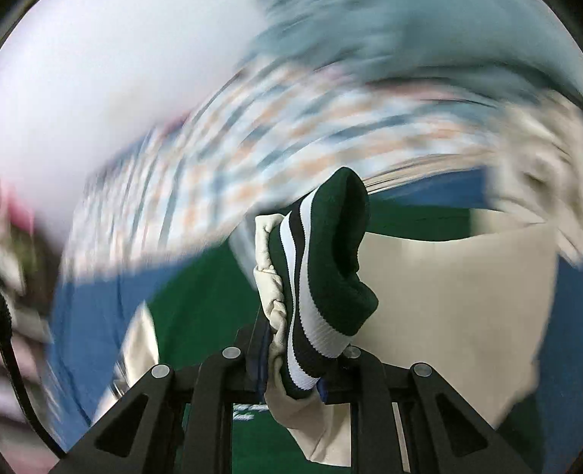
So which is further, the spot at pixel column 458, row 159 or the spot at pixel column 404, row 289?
That's the spot at pixel column 458, row 159.
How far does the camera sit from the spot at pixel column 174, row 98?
Somewhere near 756 millimeters.
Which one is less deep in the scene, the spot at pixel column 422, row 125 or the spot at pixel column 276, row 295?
It's the spot at pixel column 276, row 295.
